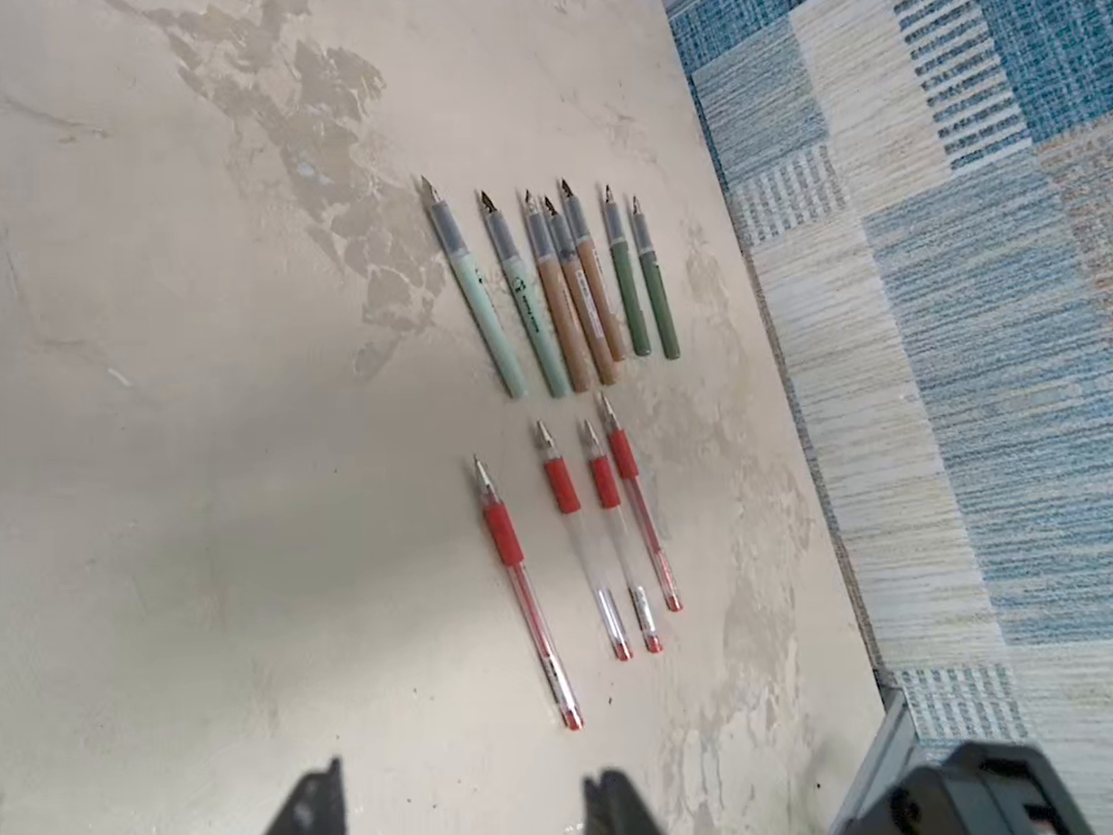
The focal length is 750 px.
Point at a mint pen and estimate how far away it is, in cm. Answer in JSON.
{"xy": [525, 289], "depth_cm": 44.9}
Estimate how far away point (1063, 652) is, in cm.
66.8
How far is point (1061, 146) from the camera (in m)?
0.637
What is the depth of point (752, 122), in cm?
80.4
